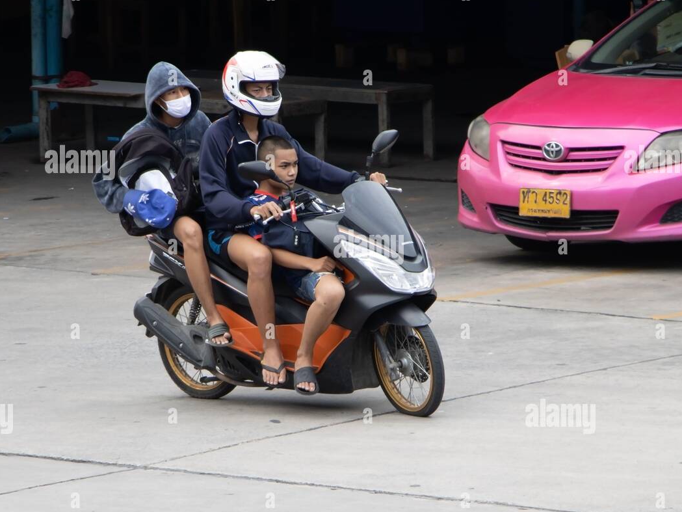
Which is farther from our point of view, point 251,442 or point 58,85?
point 58,85

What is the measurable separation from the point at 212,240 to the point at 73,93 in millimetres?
9579

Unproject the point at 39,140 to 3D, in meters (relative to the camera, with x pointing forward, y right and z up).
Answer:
(18.10, -3.11, 1.19)

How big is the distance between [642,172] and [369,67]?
13.8 meters

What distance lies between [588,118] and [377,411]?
13.4 ft

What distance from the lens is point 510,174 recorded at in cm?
1155

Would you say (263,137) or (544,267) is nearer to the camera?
(263,137)

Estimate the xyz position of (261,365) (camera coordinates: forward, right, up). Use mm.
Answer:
(8009, -363, -503)

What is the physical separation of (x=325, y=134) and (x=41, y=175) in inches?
108

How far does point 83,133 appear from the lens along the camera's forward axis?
1936cm

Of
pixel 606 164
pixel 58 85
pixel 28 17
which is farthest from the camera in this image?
pixel 28 17

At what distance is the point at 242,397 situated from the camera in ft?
27.9

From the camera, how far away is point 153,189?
7.99 metres

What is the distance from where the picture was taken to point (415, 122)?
19603 mm

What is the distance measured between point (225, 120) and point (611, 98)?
172 inches

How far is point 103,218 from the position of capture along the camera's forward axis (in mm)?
14358

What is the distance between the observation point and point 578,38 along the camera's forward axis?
769 inches

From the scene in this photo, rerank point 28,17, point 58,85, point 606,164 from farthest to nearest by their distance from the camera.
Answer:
point 28,17 > point 58,85 > point 606,164

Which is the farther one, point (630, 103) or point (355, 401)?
point (630, 103)

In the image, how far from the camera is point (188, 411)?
8.11 meters

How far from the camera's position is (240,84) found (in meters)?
7.91

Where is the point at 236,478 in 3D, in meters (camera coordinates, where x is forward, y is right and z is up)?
(6.68, -0.40, -0.85)

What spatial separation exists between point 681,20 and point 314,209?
5.56m
